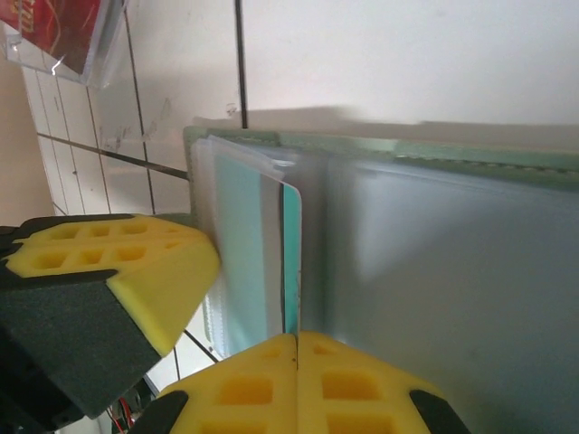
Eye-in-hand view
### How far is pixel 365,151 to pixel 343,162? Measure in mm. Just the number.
6

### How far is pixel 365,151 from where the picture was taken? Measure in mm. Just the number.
89

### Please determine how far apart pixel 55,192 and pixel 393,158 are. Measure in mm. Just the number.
524

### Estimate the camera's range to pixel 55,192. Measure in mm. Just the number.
480

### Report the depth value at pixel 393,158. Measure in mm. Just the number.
82

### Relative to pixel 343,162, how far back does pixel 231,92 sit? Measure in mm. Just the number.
34

